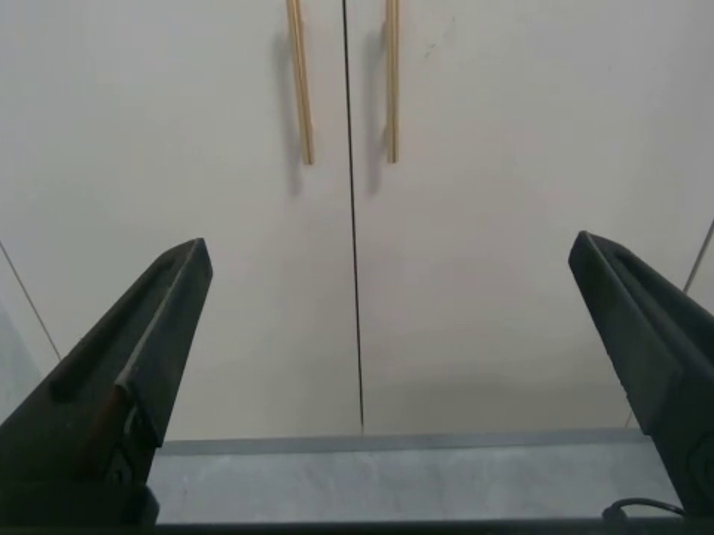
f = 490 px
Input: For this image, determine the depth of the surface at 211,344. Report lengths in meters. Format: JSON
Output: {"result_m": 0.614}
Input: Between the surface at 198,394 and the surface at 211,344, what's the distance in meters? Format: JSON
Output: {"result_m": 0.099}
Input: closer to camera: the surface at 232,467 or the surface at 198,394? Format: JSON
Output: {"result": "surface at 198,394"}
